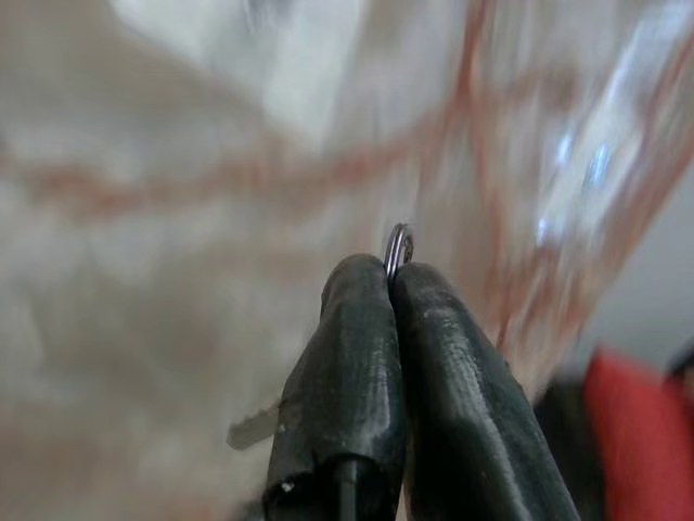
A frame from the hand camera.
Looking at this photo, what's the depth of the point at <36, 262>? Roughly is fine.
162 mm.
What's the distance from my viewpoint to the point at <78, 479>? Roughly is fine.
227 mm.
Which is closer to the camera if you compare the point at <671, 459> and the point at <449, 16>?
The point at <449, 16>.
